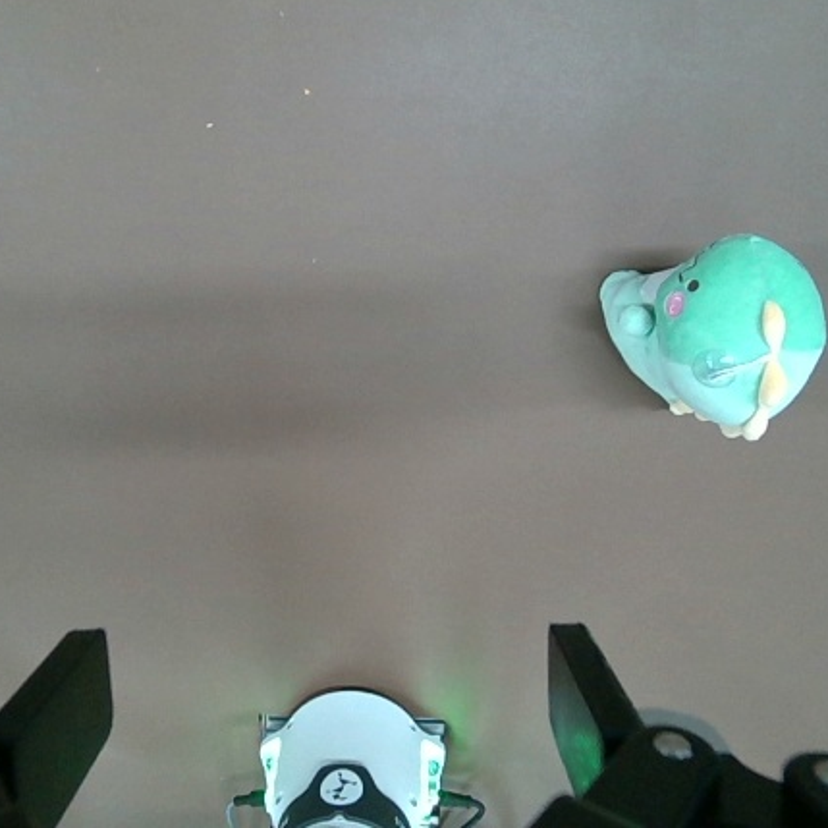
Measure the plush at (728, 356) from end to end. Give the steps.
Actual span ~ 12.6 cm
Opposite edges: (696, 255), (754, 439)
Span in pixels = sqrt((754 - 696)**2 + (439 - 255)**2) = 193 px
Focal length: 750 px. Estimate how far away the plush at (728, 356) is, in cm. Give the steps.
Depth = focal length * actual span / span in pixels = 750 * 12.6 / 193 = 49.0 cm
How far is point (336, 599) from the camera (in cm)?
72.1
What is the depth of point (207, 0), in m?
0.578
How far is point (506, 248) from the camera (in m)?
0.622
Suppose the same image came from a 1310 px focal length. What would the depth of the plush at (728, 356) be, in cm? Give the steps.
Depth = focal length * actual span / span in pixels = 1310 * 12.6 / 193 = 85.5 cm
